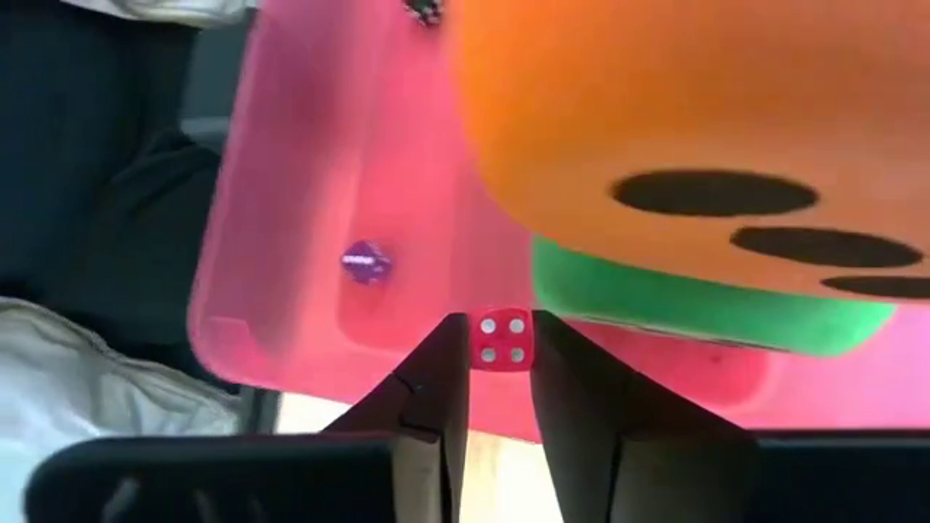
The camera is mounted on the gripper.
The horizontal offset in the image from the tool tip to the small red die at x=502, y=342 is 2 mm to the left.
Projected onto the approach axis, the distance from the fingertips to the tiny purple die at x=365, y=262 comes to 87 mm.
To line up with the tiny purple die at x=365, y=262, the gripper must shift left.
